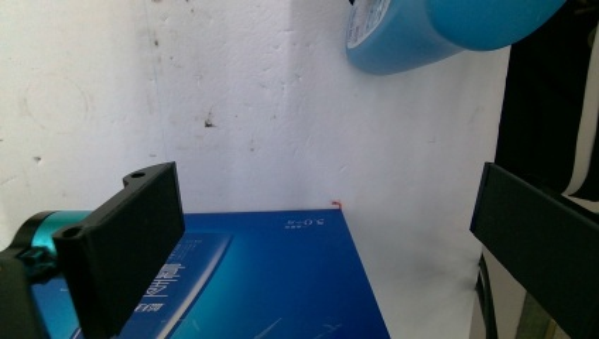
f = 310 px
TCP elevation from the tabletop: 15.7 cm
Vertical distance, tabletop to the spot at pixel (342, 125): 0.0 cm
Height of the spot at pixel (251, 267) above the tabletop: 9.1 cm
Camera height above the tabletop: 26.4 cm
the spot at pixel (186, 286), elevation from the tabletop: 10.8 cm
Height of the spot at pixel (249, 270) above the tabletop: 9.4 cm
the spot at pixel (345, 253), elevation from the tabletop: 7.8 cm
